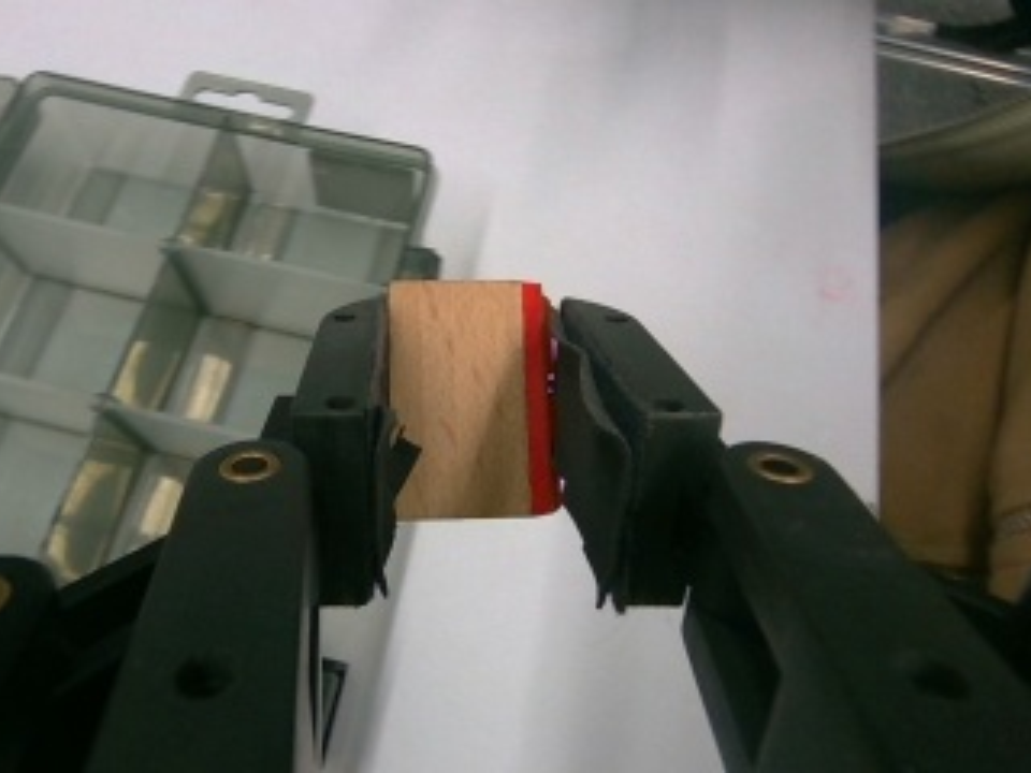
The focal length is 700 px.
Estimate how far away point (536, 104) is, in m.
0.266
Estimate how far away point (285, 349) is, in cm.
22.4
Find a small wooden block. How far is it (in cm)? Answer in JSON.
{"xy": [468, 355], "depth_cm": 9.4}
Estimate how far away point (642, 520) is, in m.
0.075
